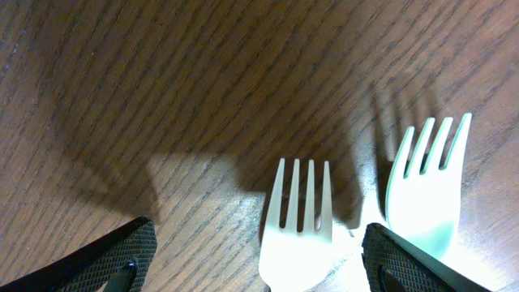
**hmm, the fork near x=424, y=190... left of my hand or right?
[1] left
[2] right**
2

**I need the approach-axis distance from the fingertips to the fork near x=424, y=190.**
0.6 cm.

**Homework: in the wrist camera image, how far above or below the gripper axis is the fork near x=424, y=190?**
Up 1.8 cm.

